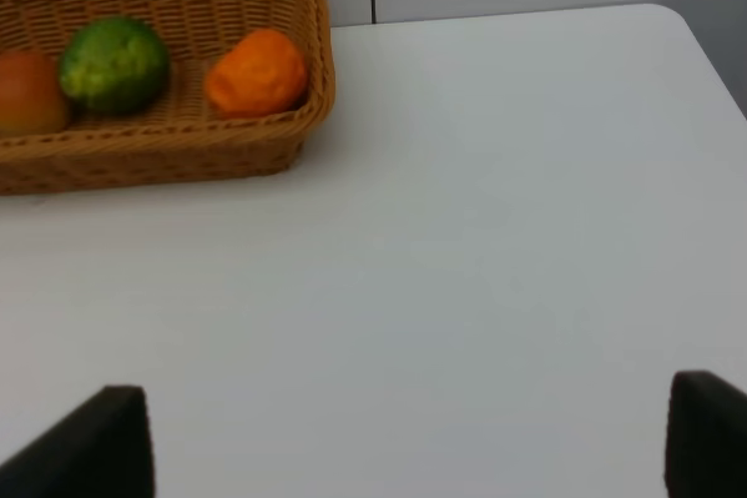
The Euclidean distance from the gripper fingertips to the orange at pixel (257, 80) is 42.5 centimetres.
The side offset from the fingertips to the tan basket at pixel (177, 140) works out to 13.4 centimetres to the left.
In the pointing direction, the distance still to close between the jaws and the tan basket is 37.2 centimetres.
